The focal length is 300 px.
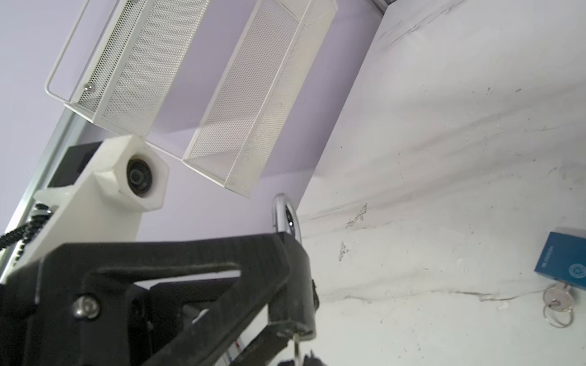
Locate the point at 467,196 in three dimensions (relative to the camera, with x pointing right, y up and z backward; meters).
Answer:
(0.193, -0.015, -0.334)

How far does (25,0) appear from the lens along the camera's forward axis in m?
0.43

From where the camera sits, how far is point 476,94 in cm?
38.0

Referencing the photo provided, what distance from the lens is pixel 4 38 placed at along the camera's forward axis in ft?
1.40

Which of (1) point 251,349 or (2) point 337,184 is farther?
(2) point 337,184

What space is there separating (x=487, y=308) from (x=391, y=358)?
114 mm

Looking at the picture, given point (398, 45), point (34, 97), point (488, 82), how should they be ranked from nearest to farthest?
point (488, 82) → point (34, 97) → point (398, 45)

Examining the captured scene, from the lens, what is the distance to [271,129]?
0.47 meters

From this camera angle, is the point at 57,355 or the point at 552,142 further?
the point at 552,142

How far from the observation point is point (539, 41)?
34.3 centimetres

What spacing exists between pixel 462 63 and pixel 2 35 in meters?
0.62

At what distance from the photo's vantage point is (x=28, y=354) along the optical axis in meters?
0.08

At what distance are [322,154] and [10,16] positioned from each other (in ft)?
1.73

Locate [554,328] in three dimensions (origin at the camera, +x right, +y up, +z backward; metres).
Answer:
(0.205, -0.107, -0.230)

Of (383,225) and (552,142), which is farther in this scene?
(383,225)

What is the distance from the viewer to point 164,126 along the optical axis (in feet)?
1.72

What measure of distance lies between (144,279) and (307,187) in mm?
516

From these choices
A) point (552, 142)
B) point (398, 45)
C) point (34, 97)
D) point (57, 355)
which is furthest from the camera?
point (398, 45)

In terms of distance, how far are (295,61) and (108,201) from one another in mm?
368

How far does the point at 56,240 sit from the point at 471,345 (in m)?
0.32

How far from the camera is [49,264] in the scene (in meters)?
0.10

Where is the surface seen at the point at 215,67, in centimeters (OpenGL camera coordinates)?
(-13.5, 18.7, -54.5)

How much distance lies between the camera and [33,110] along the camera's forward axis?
0.45 meters
